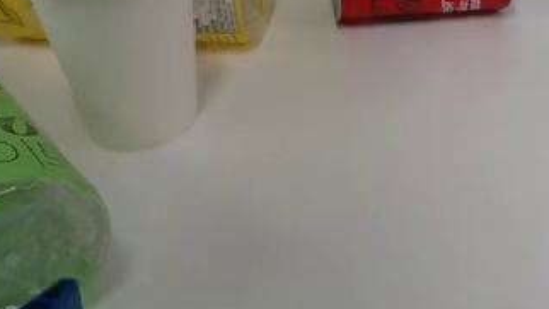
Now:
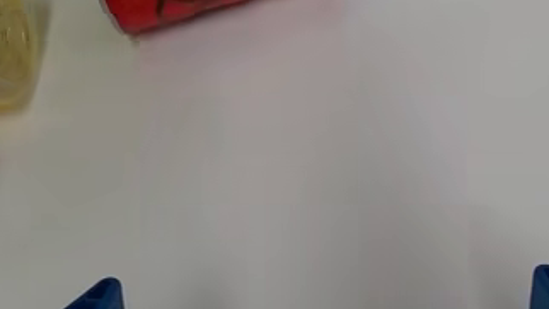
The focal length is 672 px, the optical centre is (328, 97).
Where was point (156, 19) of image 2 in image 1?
[369, 10]
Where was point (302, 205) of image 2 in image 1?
[469, 131]
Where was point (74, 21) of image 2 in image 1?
[294, 13]
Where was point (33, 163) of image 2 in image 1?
[257, 80]
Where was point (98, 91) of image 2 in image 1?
[311, 50]
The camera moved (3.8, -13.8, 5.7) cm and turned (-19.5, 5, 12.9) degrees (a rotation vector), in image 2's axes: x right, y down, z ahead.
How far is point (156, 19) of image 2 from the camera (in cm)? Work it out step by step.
Match in image 1: (369, 10)
Lens distortion: small
Without the rotation = (369, 10) rotated by (19.5, -5, -12.9) degrees = (261, -243)
Disparity in y = -243 - 19 = -262 px
Pixels from centre = -243 - 97 = -340 px
Depth = (focal length * move down - pixels from centre * move ahead) / disparity = (672 * (-13.8) - (-340) * 5.7) / (-262) = (-9273.6 - (-1938)) / (-262) = -7335.6 / (-262) = 28.0 cm
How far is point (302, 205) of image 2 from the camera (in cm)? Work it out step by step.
Match in image 1: (469, 131)
Lens distortion: small
Without the rotation = (469, 131) rotated by (19.5, -5, -12.9) degrees = (392, -128)
Disparity in y = -128 - 205 = -333 px
Pixels from centre = -128 - 97 = -225 px
Depth = (focal length * move down - pixels from centre * move ahead) / disparity = (672 * (-13.8) - (-225) * 5.7) / (-333) = (-9273.6 - (-1282.5)) / (-333) = -7991.1 / (-333) = 24.0 cm
